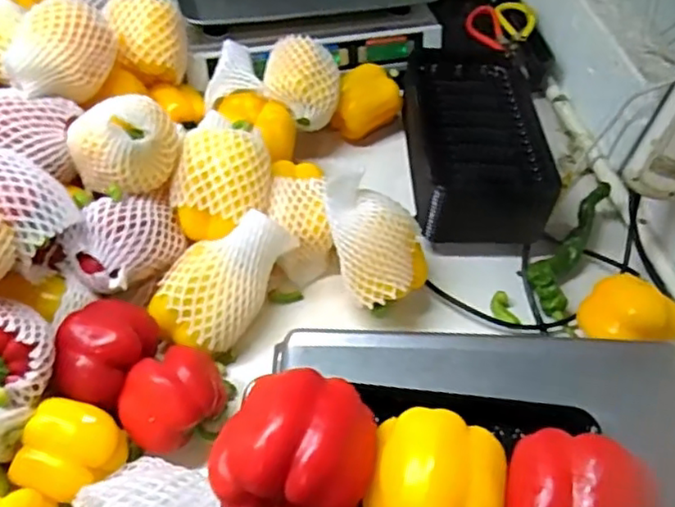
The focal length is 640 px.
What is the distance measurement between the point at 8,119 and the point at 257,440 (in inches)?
16.35

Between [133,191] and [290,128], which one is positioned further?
[290,128]

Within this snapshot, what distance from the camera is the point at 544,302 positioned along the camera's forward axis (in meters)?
0.67

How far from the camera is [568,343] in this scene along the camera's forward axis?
0.52 meters

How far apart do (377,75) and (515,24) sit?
267mm

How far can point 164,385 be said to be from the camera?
0.53m

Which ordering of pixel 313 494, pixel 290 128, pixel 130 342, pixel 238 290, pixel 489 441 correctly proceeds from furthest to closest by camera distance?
pixel 290 128 > pixel 238 290 > pixel 130 342 > pixel 489 441 > pixel 313 494

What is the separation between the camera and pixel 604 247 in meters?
0.74

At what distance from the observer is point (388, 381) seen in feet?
1.56

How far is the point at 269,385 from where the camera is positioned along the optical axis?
1.259 ft

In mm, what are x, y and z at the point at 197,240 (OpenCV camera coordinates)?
(-136, -12, 627)

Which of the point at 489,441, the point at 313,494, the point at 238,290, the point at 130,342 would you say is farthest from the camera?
the point at 238,290

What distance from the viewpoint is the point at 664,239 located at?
0.73 m

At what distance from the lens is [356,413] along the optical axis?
0.39m

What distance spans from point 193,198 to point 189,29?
0.28 m

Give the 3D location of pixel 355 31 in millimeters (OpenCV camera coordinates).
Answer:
(23, -284, 825)

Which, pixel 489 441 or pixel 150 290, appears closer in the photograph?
pixel 489 441

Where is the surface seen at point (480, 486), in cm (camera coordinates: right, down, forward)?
(8.0, 13.1, 36.3)

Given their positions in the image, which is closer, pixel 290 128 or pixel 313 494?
pixel 313 494

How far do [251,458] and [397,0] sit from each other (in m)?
0.67

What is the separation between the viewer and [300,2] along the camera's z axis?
32.67 inches

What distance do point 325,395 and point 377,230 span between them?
0.24m

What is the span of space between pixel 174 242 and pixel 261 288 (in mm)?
95
